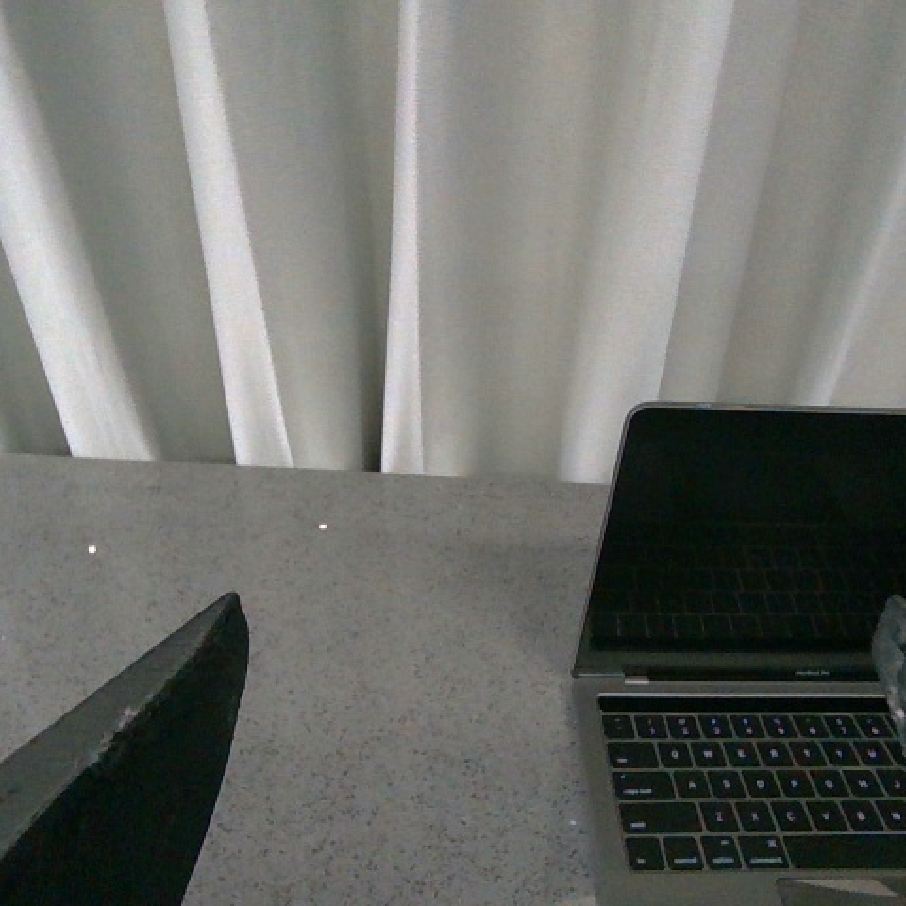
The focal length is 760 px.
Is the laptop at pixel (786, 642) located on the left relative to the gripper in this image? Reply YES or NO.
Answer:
NO
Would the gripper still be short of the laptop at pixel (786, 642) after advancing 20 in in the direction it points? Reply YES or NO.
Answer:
NO
